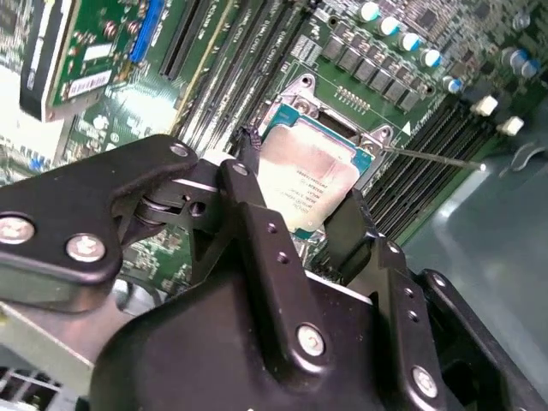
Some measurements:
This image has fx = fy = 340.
- how far is the cpu at (310, 175) from the point at (27, 205) in real life
1) 0.22 metres 2) 0.45 metres 3) 0.10 metres 4) 0.95 metres
- 3
- What is the true 3D distance from the point at (477, 297) to the point at (24, 176)?
1) 0.57 metres 2) 2.32 metres 3) 1.15 metres 4) 0.28 metres
- 4
- Can you tell if the cpu at (310, 175) is closer to the camera than the point at (24, 176)?
1) No 2) Yes
- 2
- Roughly how far is the point at (211, 211) from the point at (267, 343) in the actual scene?
1) 0.06 metres 2) 0.11 metres
- 1
- Taking 0.2 metres as the threshold, is the point at (211, 211) beyond it from the camera?
1) No 2) Yes
- 1
- Less than 0.16 metres between the lens and the point at (19, 199)?
1) Yes 2) No
- 1
- Depth check: is the point at (27, 205) in front of the point at (480, 90) from the camera's point of view?
1) Yes 2) No
- 1
